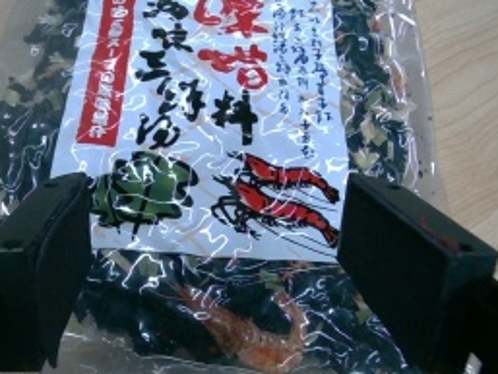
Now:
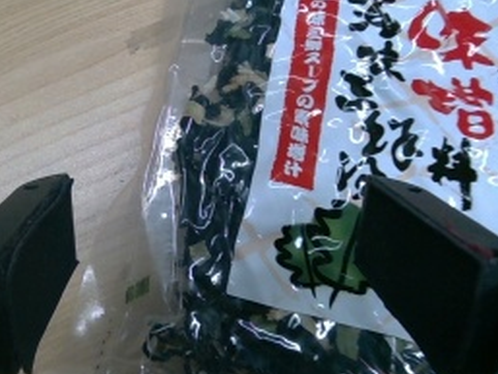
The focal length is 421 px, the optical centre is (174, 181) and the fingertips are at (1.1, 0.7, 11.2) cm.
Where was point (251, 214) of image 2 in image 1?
[58, 173]
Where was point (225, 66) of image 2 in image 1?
[40, 59]
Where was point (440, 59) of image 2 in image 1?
[223, 32]
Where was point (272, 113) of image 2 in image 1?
[78, 90]
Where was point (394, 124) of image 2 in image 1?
[184, 86]
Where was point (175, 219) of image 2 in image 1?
out of view
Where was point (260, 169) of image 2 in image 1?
[66, 135]
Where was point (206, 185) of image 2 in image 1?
[15, 153]
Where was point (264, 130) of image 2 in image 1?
[70, 103]
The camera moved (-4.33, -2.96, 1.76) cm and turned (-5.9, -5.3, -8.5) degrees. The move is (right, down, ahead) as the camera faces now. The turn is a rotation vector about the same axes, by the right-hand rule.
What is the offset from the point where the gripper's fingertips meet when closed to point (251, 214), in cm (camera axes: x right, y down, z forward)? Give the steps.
In image 1: (58, 173)
Lens distortion: small
Without the rotation = (58, 173) rotated by (5.9, 5.3, 8.5) degrees = (104, 116)
Parallax in x = 104 − 251 = -147 px
Pixels from centre = 104 − 174 = -70 px
Depth = (focal length × move right − pixels from centre × move ahead) ÷ parallax = (421 × (-4.33) − (-70) × 1.76) ÷ (-147) = (-1822.93 − (-123.2)) ÷ (-147) = -1699.73 ÷ (-147) = 11.6 cm
Right of the camera = (x − centre x) × depth ÷ focal length = (251 − 174) × 11.6 ÷ 421 = 2.1 cm
Down from the camera = (y − centre y) × depth ÷ focal length = (214 − 181) × 11.6 ÷ 421 = 0.9 cm
Offset = (right, down, depth) − fingertips = (2.1, 0.9, 11.6) − (1.1, 0.7, 11.2) = (1.0, 0.2, 0.4) cm
If I closed now, would that point be between the fingertips? yes
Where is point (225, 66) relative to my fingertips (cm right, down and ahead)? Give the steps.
In image 1: (40, 59)
Lens distortion: small
Without the rotation = (40, 59) rotated by (5.9, 5.3, 8.5) degrees = (100, -2)
Parallax in x = 100 − 225 = -125 px
Pixels from centre = 100 − 174 = -74 px
Depth = (focal length × move right − pixels from centre × move ahead) ÷ parallax = (421 × (-4.33) − (-74) × 1.76) ÷ (-125) = (-1822.93 − (-130.24)) ÷ (-125) = -1692.69 ÷ (-125) = 13.5 cm
Right of the camera = (x − centre x) × depth ÷ focal length = (225 − 174) × 13.5 ÷ 421 = 1.6 cm
Down from the camera = (y − centre y) × depth ÷ focal length = (66 − 181) × 13.5 ÷ 421 = -3.7 cm
Offset = (right, down, depth) − fingertips = (1.6, -3.7, 13.5) − (1.1, 0.7, 11.2) = (0.5, -4.4, 2.3) cm
If I closed now, would that point be between the fingertips? no
